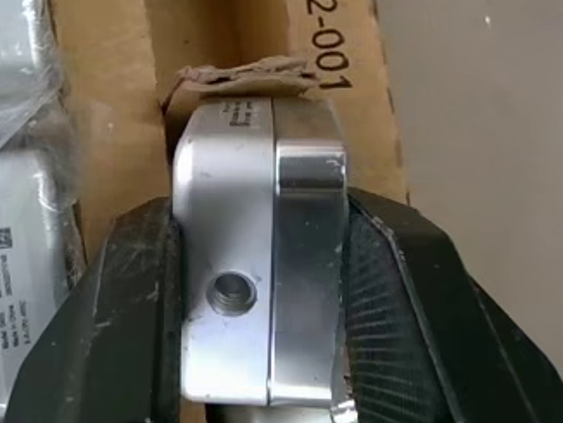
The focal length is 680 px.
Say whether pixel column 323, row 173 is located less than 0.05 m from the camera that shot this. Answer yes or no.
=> no
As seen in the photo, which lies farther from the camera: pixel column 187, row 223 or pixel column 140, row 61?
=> pixel column 140, row 61
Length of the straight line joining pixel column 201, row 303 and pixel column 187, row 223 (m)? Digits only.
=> 0.011
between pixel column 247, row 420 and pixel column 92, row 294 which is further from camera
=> pixel column 247, row 420
